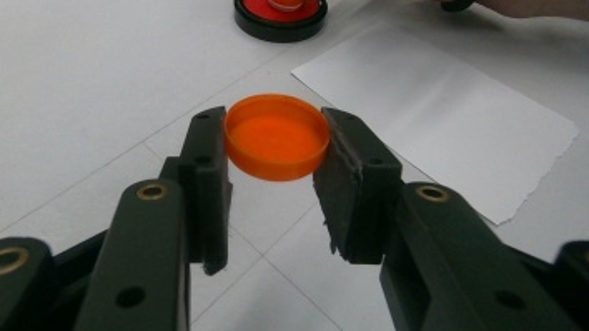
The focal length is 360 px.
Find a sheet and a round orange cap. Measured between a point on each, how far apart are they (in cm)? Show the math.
Sheet: at (435, 110), depth ≈ 22.3 cm
Round orange cap: at (278, 135), depth ≈ 10.9 cm
Difference in the image plane ≈ 11.0 cm
Depth difference = 22.3 − 10.9 = 11.4 cm
Straight-line distance = √(difference in the image plane² + depth difference²) = √(11.0² + 11.4²) = 15.8 cm
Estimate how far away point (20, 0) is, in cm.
27.4
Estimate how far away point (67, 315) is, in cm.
6.5
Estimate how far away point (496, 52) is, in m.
0.261
